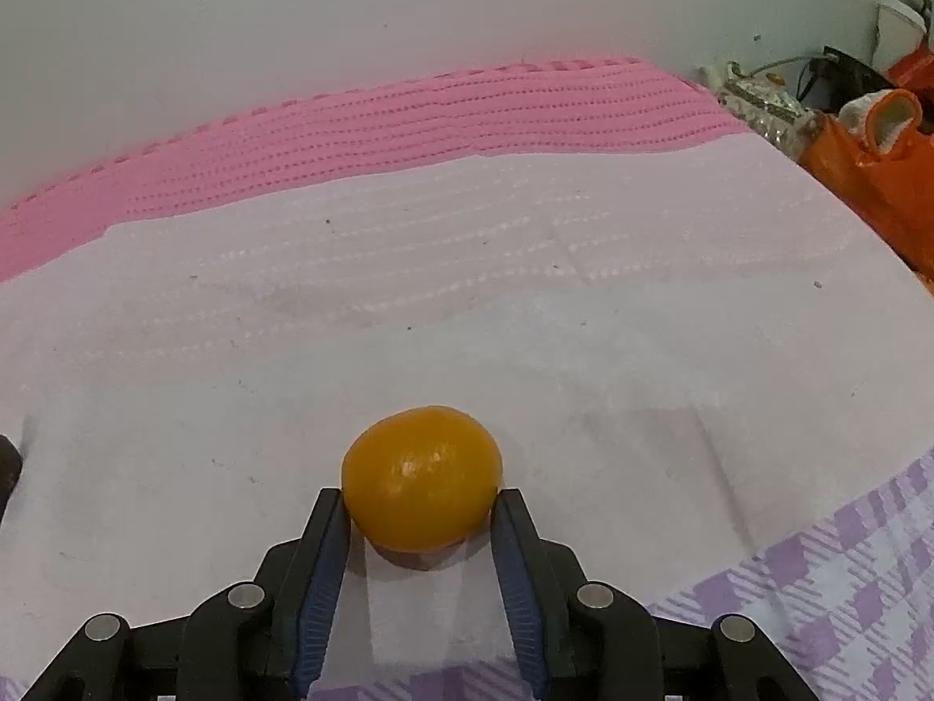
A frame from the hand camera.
Please work out how wide the yellow-orange fruit is. Report lengths in m. Number only.
0.04
What's the z-distance of the tablecloth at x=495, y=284 from the camera (m)? Number only.
0.19
What is the distance between the camera and the yellow-orange fruit (m)? Number only.
0.11
